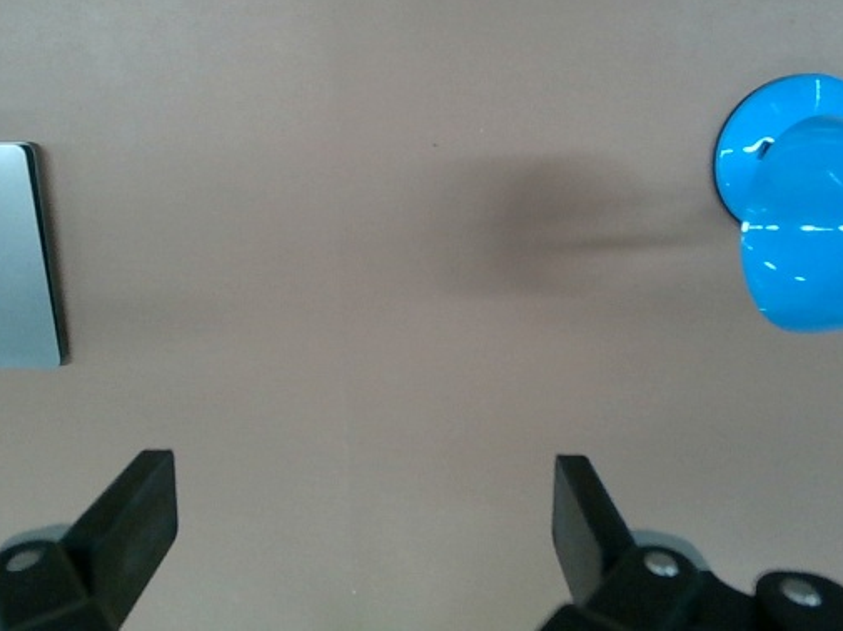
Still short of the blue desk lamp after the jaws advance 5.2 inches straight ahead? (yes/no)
yes
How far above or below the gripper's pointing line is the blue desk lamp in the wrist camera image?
up by 2.2 inches
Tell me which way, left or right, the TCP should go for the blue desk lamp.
right
